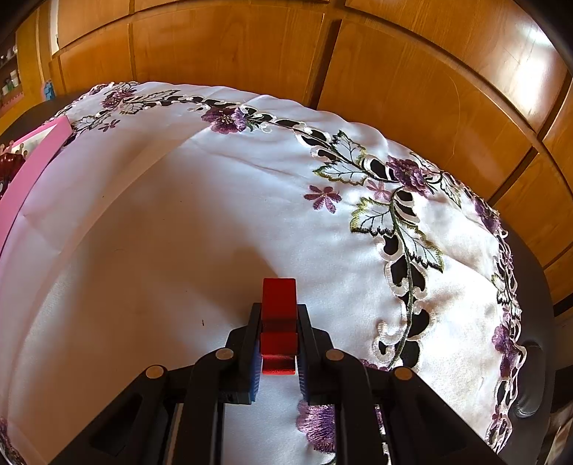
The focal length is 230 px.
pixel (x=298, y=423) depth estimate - 0.085 metres
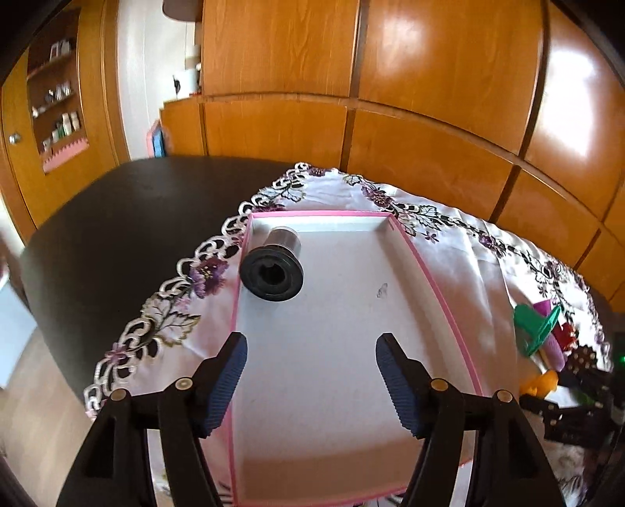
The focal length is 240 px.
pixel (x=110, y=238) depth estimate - 0.300 metres
